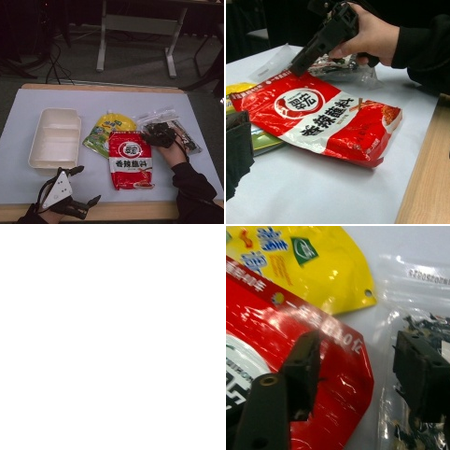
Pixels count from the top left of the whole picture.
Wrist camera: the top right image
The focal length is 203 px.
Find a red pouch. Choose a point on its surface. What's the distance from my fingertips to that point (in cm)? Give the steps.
Where the fingertips would meet: pixel (349, 125), depth: about 11.4 cm
Red pouch: pixel (321, 120), depth: about 27.7 cm
Forward = object depth - fingertip depth = 27.7 - 11.4 = 16.3 cm
Right of the fingertips: about -2.4 cm
Down from the fingertips: about 0.3 cm
Total distance = sqrt(forward^2 + right^2 + down^2) = sqrt(16.3^2 + (-2.4)^2 + 0.3^2) = 16.5 cm
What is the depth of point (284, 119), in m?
0.269
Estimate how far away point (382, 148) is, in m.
0.235
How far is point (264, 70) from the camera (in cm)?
44.1
